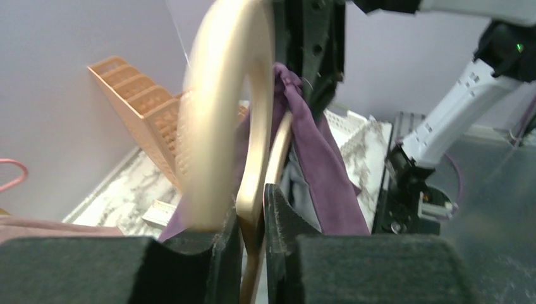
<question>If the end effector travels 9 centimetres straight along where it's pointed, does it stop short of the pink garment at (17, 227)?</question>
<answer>No.</answer>
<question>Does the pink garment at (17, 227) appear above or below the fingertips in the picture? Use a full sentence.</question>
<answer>The pink garment at (17, 227) appears below the fingertips in the picture.</answer>
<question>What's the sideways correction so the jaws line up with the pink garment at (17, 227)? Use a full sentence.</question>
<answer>To be in line with the pink garment at (17, 227), the fingertips should slide 25.0 centimetres left.</answer>
